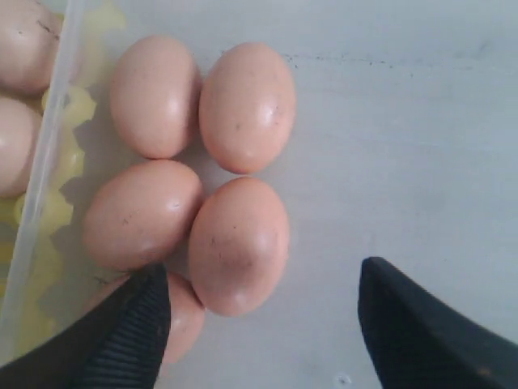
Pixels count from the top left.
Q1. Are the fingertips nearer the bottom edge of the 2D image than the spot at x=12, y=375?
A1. no

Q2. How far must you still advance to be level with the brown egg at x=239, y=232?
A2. around 4 centimetres

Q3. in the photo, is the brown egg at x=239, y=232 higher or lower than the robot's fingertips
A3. higher

